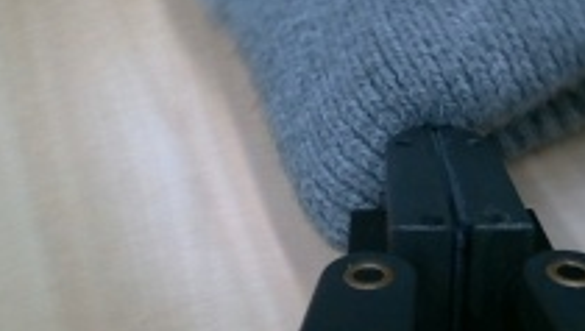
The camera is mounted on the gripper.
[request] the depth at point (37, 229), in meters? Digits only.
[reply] 0.145
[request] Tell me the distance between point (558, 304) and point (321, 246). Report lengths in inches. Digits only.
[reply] 2.6
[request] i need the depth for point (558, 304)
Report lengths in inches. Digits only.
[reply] 2.4
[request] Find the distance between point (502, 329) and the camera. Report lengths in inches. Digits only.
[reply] 2.9
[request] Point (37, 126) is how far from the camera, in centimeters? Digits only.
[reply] 15.5
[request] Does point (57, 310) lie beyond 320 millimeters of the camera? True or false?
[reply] False
